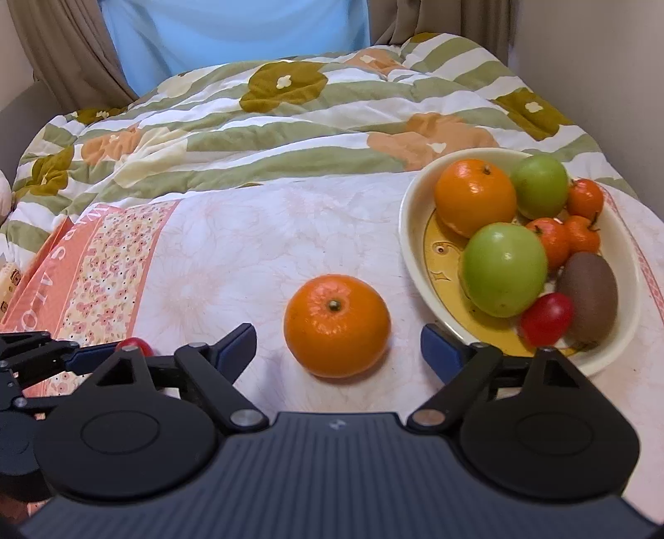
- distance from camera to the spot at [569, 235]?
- 6.9 inches
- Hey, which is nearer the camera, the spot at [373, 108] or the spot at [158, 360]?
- The spot at [158, 360]
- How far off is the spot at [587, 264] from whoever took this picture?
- 5.9 inches
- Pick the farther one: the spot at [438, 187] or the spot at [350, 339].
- The spot at [438, 187]
